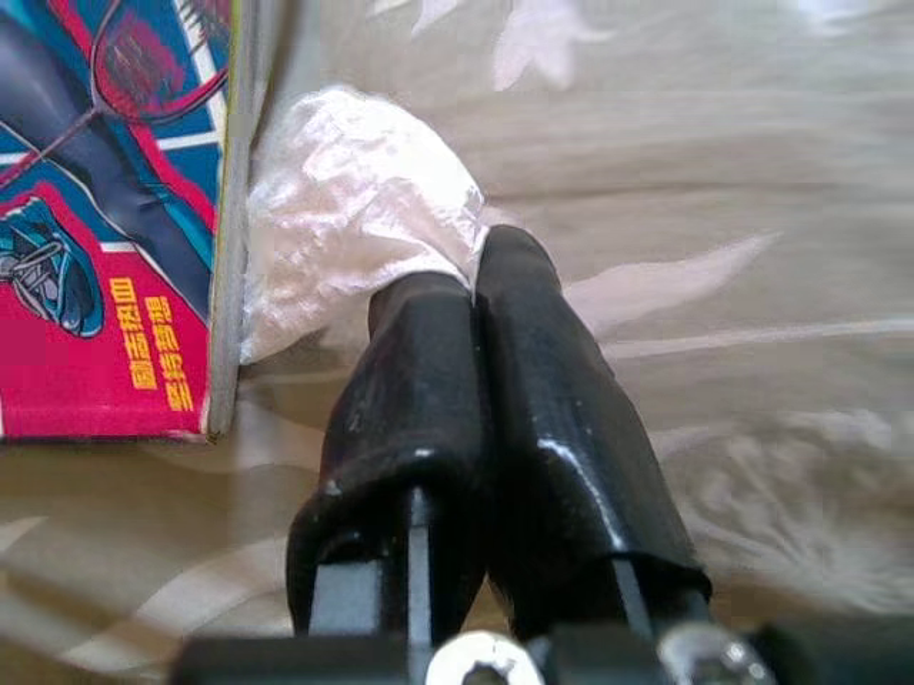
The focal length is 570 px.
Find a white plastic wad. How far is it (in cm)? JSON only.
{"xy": [352, 200], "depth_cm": 10.0}
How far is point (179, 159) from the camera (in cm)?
12.1
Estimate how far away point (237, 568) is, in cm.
13.5
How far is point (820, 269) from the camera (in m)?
0.119
